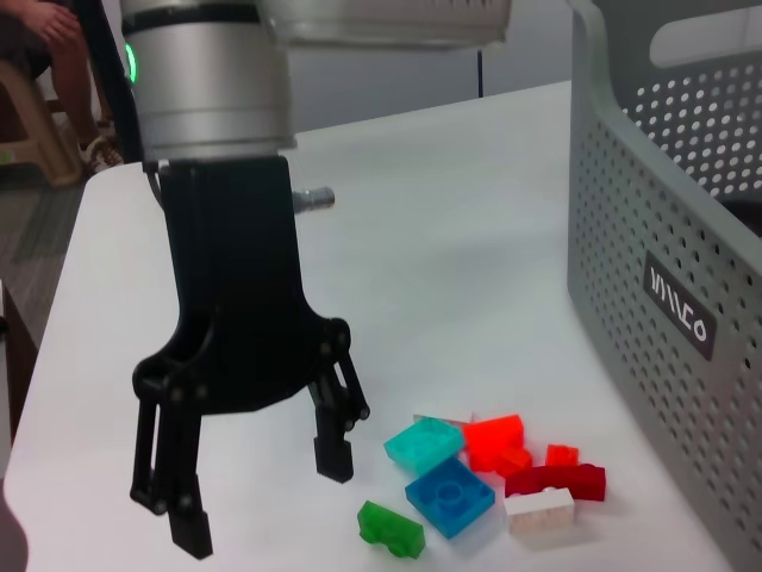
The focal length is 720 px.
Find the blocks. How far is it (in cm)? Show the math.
Location: (473, 480)
Edge pixels: (429, 470), (474, 521)
Span in pixels = sqrt((474 - 429)^2 + (521 - 470)^2) = 68 px
Physical span: about 3.3 cm
Depth = focal length * physical span / span in pixels = 720 * 3.3 / 68 = 34.9 cm
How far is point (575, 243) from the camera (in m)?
0.429
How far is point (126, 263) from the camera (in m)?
0.571
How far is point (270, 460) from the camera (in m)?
0.399
